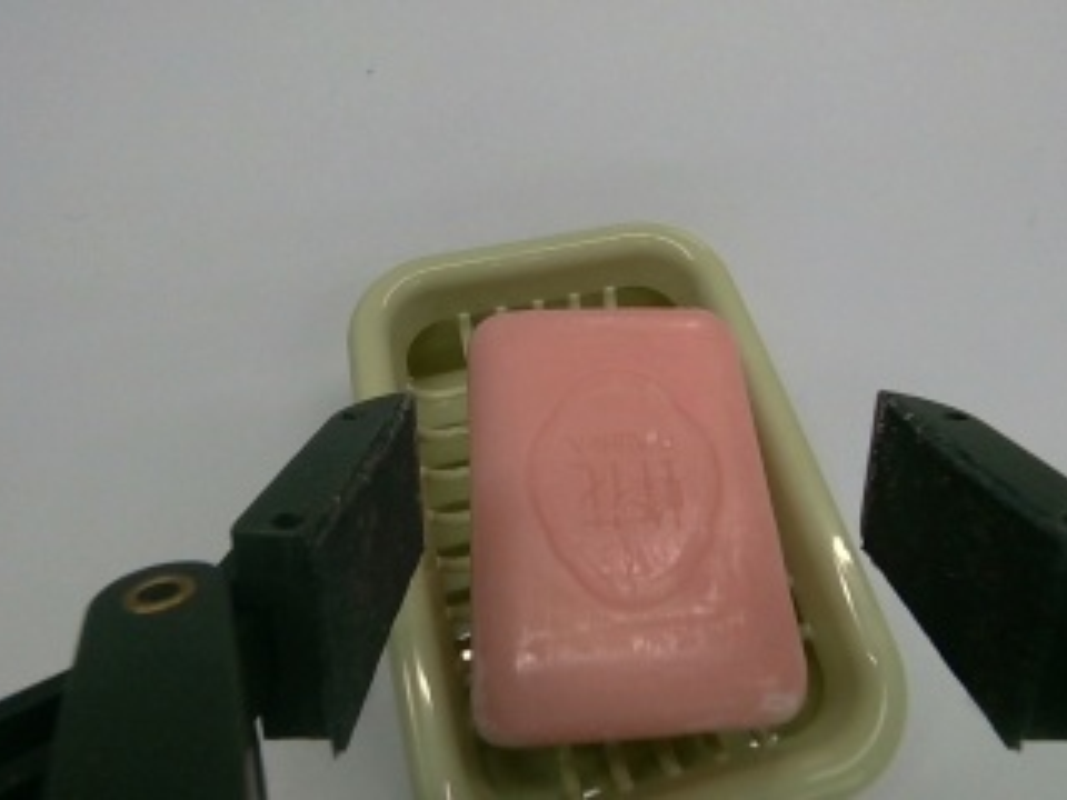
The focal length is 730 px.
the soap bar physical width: 4.8 centimetres
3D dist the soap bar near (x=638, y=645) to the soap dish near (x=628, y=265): 9.2 centimetres
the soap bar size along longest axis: 7.1 centimetres
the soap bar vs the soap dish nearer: the soap bar
